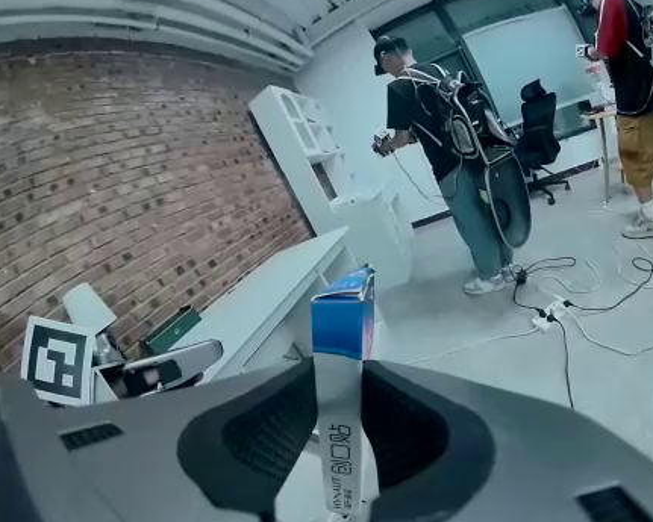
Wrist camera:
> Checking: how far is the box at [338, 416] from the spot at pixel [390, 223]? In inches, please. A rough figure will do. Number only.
74
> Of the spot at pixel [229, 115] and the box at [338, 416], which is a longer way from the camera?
spot at pixel [229, 115]
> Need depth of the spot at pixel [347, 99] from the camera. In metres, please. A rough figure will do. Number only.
2.57
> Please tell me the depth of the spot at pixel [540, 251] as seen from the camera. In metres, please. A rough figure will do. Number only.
1.27
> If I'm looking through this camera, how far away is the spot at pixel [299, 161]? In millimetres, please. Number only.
1853
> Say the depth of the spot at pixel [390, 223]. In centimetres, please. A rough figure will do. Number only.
188
